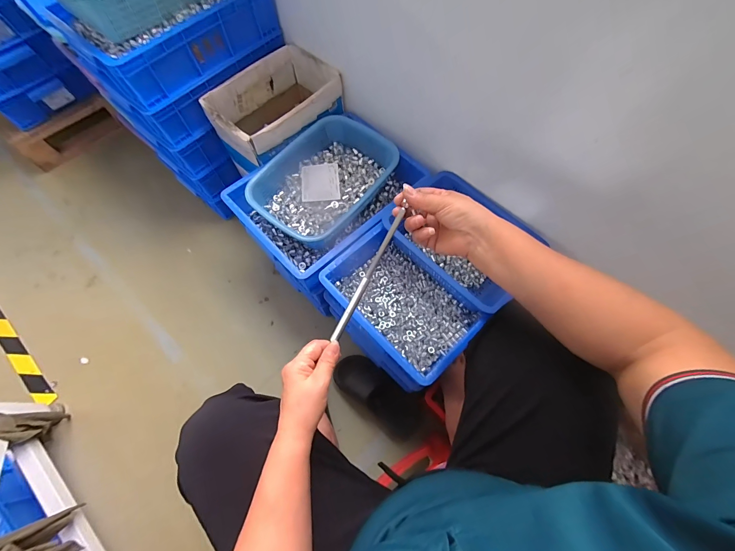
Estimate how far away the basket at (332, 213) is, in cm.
75.8
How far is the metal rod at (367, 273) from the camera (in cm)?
40.7
